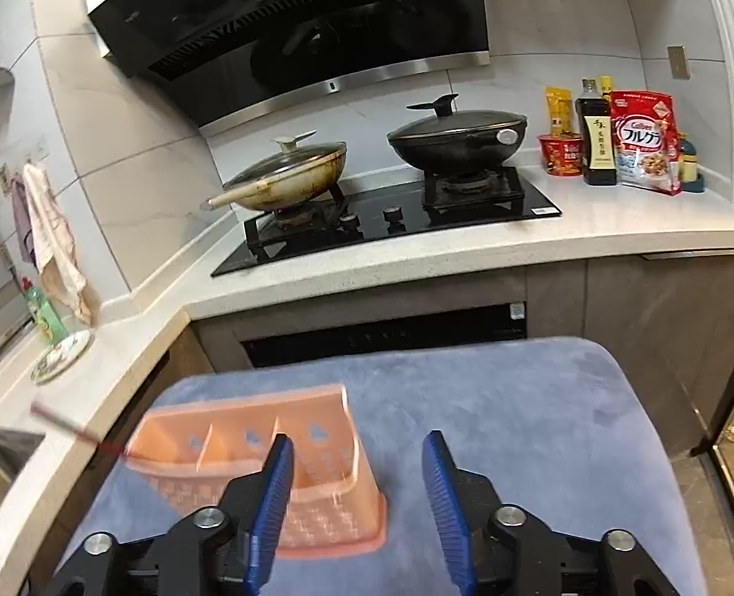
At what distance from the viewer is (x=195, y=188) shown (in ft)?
3.496

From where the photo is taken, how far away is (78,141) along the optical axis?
61.9 cm

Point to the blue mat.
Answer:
[511,429]

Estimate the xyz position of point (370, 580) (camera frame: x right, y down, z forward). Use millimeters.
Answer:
(4, 232, 255)

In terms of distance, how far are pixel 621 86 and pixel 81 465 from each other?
5.222 feet

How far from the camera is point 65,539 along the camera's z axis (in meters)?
0.342

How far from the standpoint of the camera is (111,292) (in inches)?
30.10

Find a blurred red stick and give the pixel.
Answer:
[72,429]

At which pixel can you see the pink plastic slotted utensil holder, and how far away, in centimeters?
[320,491], 23.4 centimeters

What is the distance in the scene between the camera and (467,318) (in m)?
0.697

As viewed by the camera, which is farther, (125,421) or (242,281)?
(242,281)

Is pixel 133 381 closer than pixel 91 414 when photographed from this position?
No

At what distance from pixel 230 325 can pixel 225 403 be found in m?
0.513

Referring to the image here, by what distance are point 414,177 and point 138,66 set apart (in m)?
0.850

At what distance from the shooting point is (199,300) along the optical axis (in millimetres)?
735

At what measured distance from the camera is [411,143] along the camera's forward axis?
2.478ft

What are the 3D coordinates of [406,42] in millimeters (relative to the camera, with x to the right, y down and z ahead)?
(106, -682, 846)

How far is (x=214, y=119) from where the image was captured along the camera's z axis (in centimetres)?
103.3

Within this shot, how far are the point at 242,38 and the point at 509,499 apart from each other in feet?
3.588

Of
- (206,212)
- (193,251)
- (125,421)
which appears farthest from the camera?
(206,212)
